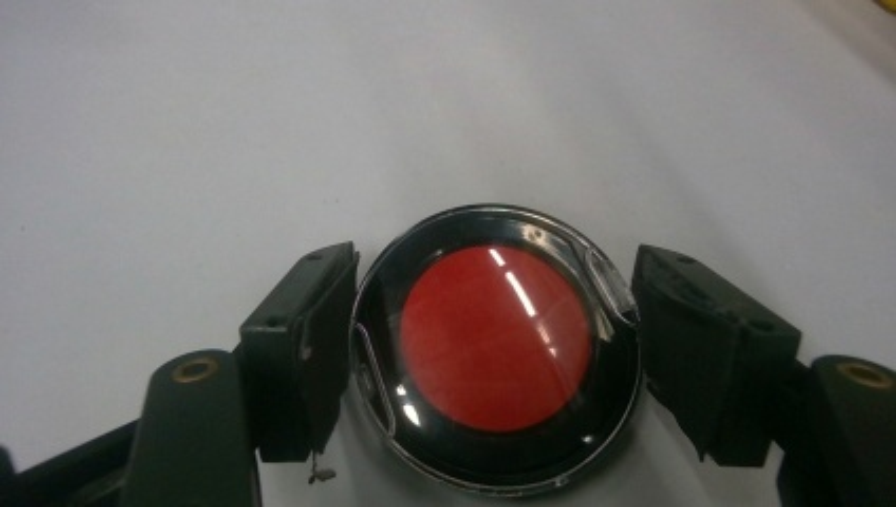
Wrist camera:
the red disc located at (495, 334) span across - 3.3 centimeters
